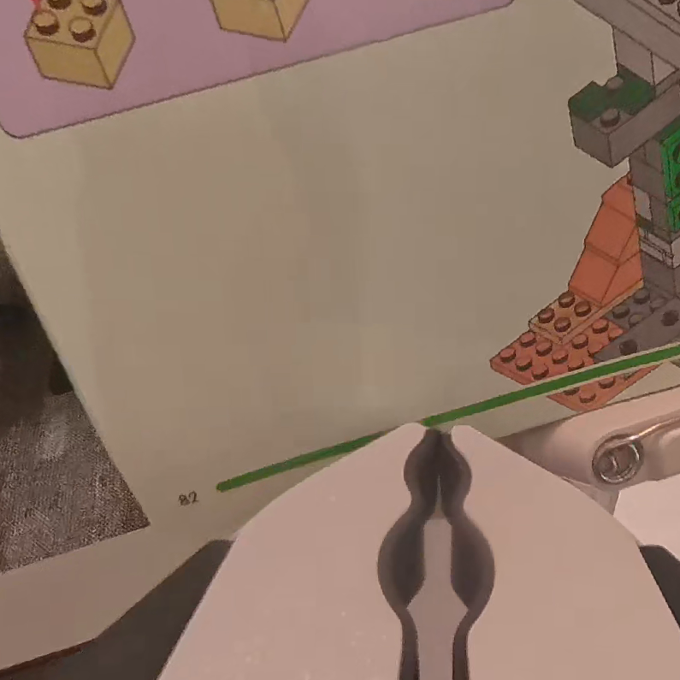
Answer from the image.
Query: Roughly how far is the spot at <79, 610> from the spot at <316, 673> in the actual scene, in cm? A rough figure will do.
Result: Approximately 33 cm
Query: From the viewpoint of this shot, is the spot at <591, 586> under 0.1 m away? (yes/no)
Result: Yes
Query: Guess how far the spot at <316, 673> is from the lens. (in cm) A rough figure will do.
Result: Approximately 7 cm
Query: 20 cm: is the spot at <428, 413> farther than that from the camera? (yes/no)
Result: No
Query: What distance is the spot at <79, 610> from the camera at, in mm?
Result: Approximately 354 mm
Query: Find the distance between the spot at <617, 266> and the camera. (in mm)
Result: Approximately 131 mm
